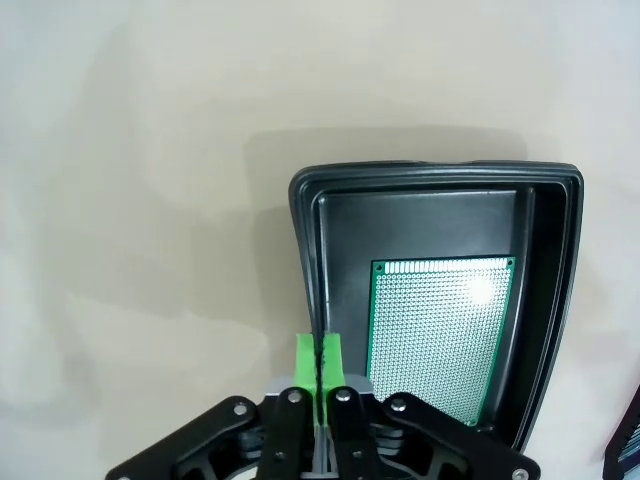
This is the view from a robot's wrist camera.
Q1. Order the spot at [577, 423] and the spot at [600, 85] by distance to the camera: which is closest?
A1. The spot at [600, 85]

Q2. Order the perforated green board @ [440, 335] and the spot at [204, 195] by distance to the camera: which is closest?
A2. The spot at [204, 195]

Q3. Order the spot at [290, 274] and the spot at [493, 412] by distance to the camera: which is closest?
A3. The spot at [290, 274]

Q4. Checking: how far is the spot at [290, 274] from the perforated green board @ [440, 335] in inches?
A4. Roughly 3.5 inches

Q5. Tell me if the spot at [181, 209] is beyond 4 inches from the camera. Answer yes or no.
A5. Yes

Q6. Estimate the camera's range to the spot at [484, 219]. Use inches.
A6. Roughly 6.7 inches

